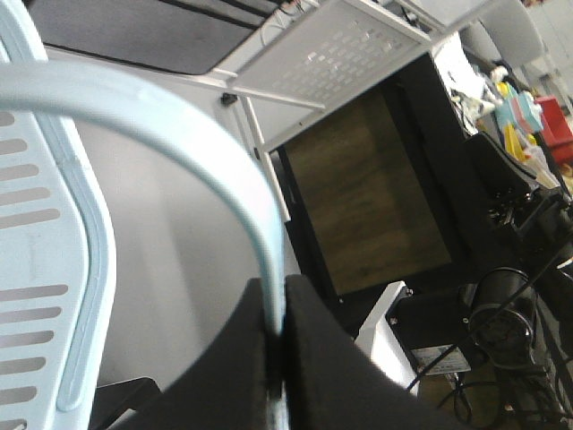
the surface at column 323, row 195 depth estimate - 149 centimeters
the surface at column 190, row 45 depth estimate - 85 centimeters
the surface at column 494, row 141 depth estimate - 44 centimeters
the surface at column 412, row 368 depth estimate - 54 centimeters
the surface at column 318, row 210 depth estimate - 150 centimeters
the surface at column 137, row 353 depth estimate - 113 centimeters
